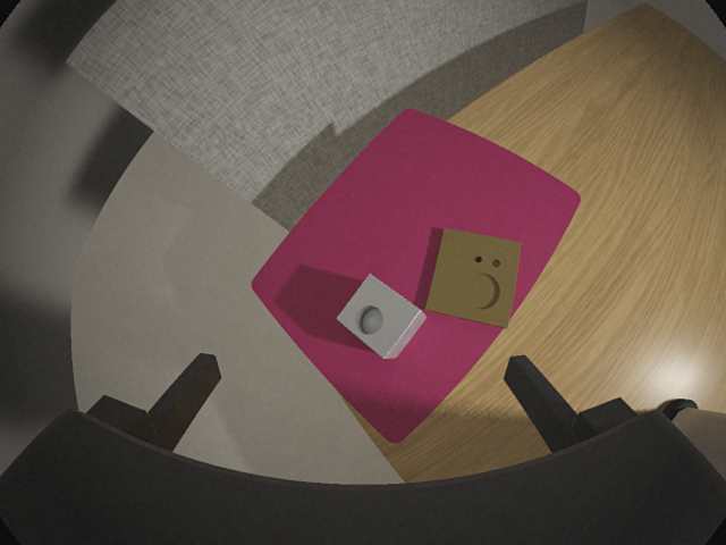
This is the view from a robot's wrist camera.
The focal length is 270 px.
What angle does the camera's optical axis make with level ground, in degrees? 65°
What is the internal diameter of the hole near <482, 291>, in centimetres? 4.0 cm
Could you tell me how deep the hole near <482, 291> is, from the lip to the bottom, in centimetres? 0.3 cm
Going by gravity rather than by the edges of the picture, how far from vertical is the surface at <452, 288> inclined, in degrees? 90°
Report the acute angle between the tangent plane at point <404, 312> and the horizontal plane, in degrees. 0°
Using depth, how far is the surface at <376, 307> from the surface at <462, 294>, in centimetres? 9.6 cm
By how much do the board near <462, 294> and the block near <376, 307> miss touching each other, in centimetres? 0.5 cm
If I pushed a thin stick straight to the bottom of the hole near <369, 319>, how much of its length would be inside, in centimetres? 2.3 cm
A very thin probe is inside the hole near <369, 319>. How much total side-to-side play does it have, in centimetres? 2.8 cm
